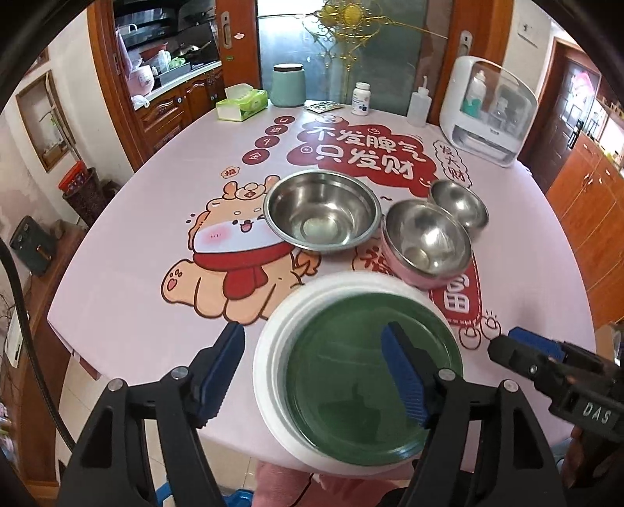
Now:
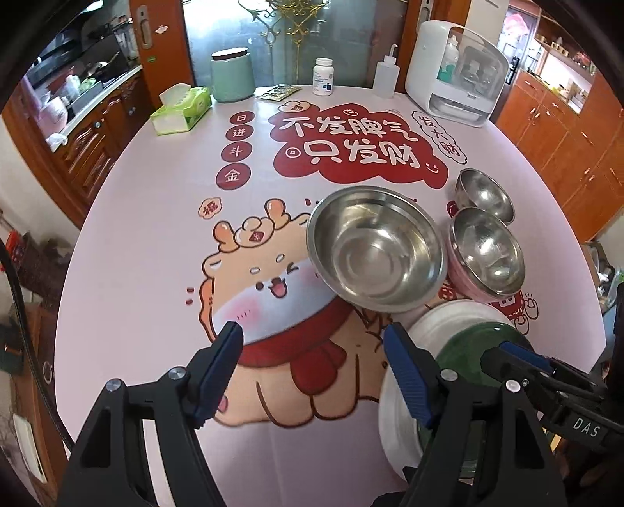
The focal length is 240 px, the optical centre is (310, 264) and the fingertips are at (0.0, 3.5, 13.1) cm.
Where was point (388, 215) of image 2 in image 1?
[346, 196]
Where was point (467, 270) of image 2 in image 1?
[390, 245]
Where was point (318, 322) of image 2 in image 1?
[260, 254]
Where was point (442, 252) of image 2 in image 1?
[373, 226]
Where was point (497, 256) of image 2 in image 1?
[442, 248]
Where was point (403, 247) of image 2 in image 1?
[352, 222]
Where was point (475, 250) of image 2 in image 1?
[421, 240]
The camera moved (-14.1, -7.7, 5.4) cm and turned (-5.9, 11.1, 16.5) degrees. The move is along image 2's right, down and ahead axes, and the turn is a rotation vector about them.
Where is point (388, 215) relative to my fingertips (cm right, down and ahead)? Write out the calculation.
Same point in image 1: (346, 196)
Lens distortion: small
Without the rotation = (346, 196) rotated by (5.9, -11.1, -16.5) degrees = (275, 168)
Shift in x = 275 - 388 = -113 px
Pixels from centre = 275 - 310 = -35 px
Depth = (focal length × move right - pixels from centre × move ahead) / shift = (240 × (-14.1) - (-35) × 5.4) / (-113) = (-3384 - (-189)) / (-113) = -3195 / (-113) = 28.3 cm
Right of the camera ≈ 9.7 cm
Down from the camera ≈ -6.1 cm
From the fingertips = (right, down, depth) - fingertips = (9.7, -6.1, 28.3) - (0.0, 3.5, 13.1) = (9.7, -9.6, 15.2) cm
Would the fingertips close on that exact spot? no
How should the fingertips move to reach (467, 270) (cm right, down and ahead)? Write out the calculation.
Same point in image 1: (390, 245)
Lens distortion: too large to triangulate
Estimated depth ≈ 20.8 cm
Right of the camera ≈ 16.1 cm
Down from the camera ≈ 0.6 cm
From the fingertips = (right, down, depth) - fingertips = (16.1, 0.6, 20.8) - (0.0, 3.5, 13.1) = (16.1, -2.9, 7.7) cm
Would the fingertips close on that exact spot? no
